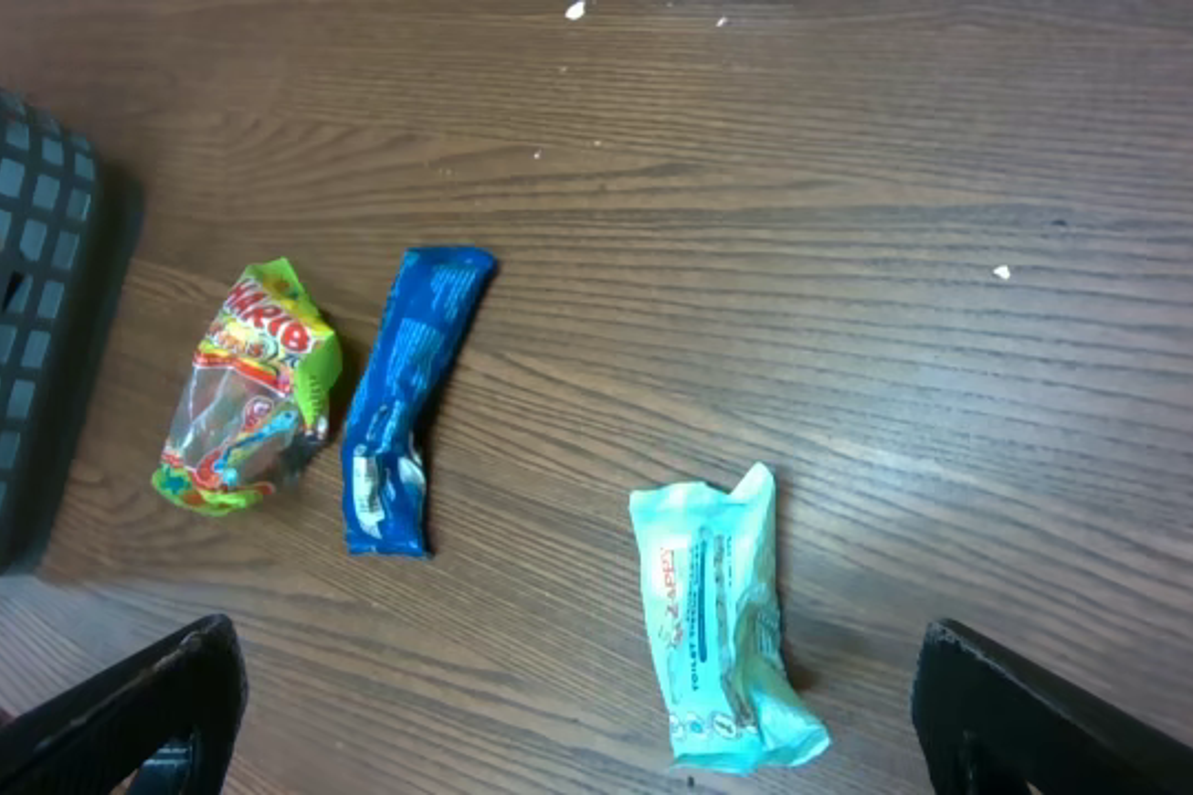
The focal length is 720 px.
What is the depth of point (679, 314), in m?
0.367
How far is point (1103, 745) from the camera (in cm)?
6.3
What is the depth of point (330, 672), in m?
0.423
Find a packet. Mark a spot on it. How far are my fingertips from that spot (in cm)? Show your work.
Where the fingertips would meet: pixel (572, 657), depth: about 9.5 cm
Packet: pixel (250, 429), depth: about 42.7 cm
Forward = object depth - fingertip depth = 42.7 - 9.5 = 33.2 cm
Right of the fingertips: about -19.3 cm
Down from the fingertips: about -1.4 cm
Straight-line distance = sqrt(forward^2 + right^2 + down^2) = sqrt(33.2^2 + (-19.3)^2 + (-1.4)^2) = 38.4 cm
